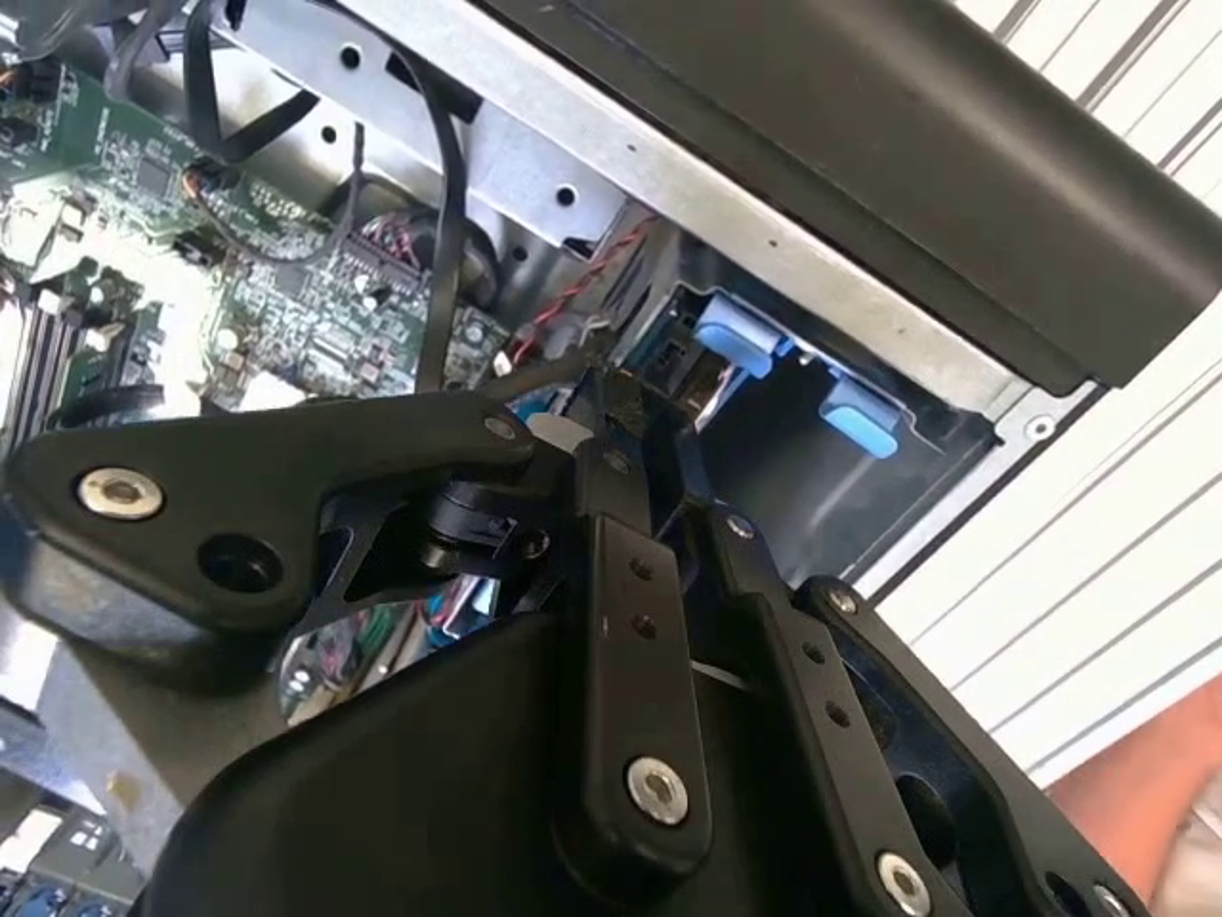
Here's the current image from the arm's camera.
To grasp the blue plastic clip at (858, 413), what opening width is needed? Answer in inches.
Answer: 0.4 inches.
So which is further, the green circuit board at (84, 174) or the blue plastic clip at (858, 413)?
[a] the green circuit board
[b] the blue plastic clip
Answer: [a] the green circuit board
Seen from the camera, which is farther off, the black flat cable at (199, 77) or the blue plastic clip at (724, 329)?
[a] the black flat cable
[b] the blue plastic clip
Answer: [a] the black flat cable
